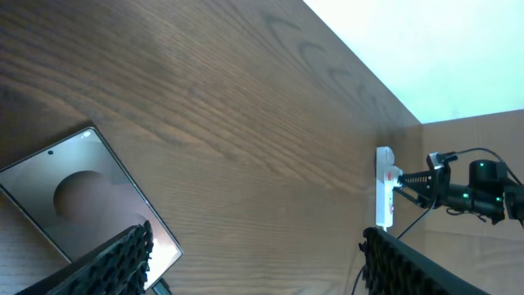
Would you need to slide right to line up with the phone @ (70, 185)?
no
how far forward must the claw go to be level with the phone @ (70, 185)
(in inches)
around 4.6 inches
